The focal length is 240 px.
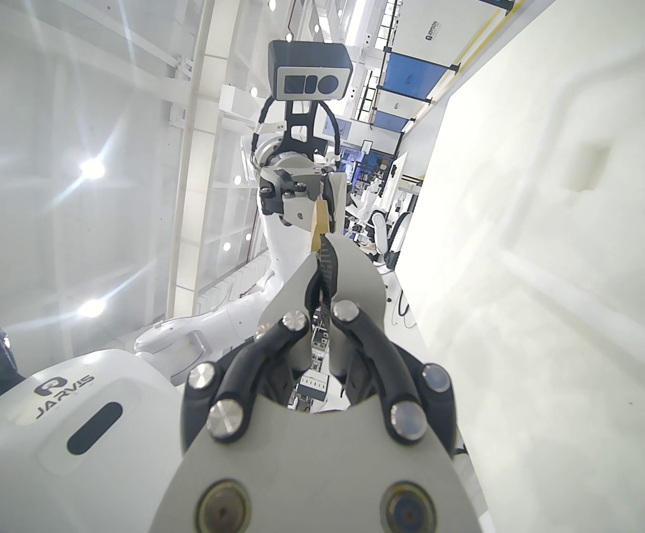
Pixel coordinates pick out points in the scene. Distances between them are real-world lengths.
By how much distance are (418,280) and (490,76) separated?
0.467 meters

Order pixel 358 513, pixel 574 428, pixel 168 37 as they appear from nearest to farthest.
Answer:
pixel 358 513 → pixel 574 428 → pixel 168 37

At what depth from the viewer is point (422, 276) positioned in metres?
0.604

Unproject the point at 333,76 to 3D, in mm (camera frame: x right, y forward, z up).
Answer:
(9, 200, 152)

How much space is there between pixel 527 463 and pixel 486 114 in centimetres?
55.1

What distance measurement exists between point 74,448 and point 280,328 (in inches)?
13.84

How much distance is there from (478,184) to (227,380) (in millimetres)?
504

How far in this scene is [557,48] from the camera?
11.24 inches

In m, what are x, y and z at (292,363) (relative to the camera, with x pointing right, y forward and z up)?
(-0.010, 0.079, -0.035)

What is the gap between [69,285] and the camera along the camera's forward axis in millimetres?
2678

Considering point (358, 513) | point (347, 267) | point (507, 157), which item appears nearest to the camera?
point (358, 513)

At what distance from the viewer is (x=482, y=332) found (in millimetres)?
320

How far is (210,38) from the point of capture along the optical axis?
10.632 feet

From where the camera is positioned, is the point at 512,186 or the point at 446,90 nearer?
the point at 512,186

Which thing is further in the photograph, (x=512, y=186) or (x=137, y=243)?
(x=137, y=243)

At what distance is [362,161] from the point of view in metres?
5.376

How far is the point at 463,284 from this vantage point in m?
0.402

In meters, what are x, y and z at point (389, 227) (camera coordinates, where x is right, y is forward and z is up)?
(0.825, 2.997, 0.347)

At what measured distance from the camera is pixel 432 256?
1.870ft

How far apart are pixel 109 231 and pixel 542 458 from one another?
407.2 centimetres

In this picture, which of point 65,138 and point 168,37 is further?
point 168,37

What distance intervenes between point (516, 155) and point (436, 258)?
25.7cm

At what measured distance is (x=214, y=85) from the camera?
133.11 inches
